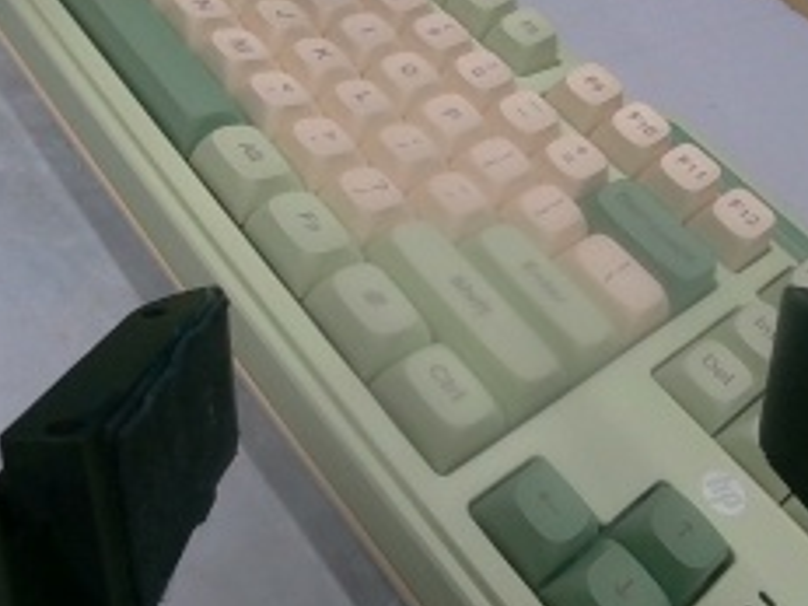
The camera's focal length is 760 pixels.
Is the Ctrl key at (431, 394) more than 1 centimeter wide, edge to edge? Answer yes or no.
Yes
